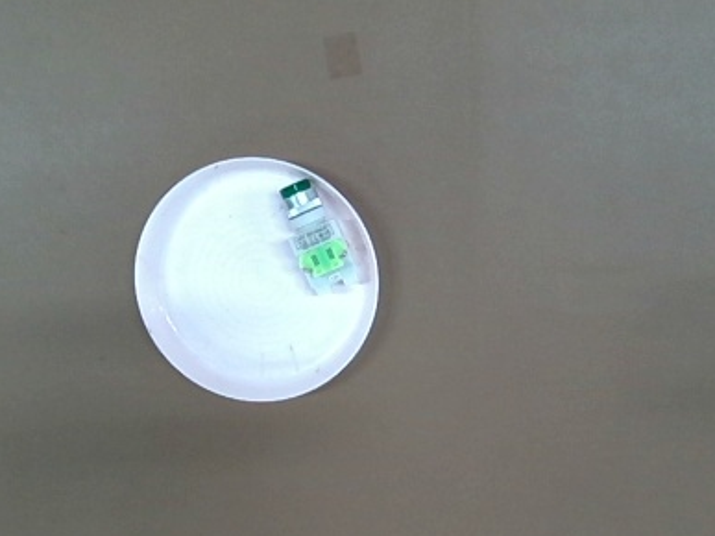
For the plate at column 218, row 315 to end up horizontally centred in the image, which way sideways does it need to move?
1) right 2) left
=> 1)
Is the plate at column 218, row 315 too wide to go between the gripper's fingers at their full opening of 10 cm?
1) Yes 2) No
=> 1)
Considering the location of the plate at column 218, row 315, what displacement along the camera's left/right, up/down and forward/back would the component at column 315, row 235 need to reach it?
1) 7.7 cm right, 5.7 cm down and 3.5 cm forward 2) 7.7 cm left, 5.7 cm down and 3.5 cm forward 3) 7.7 cm right, 5.7 cm up and 3.5 cm forward 4) 7.7 cm left, 5.7 cm up and 3.5 cm forward
=> 2)
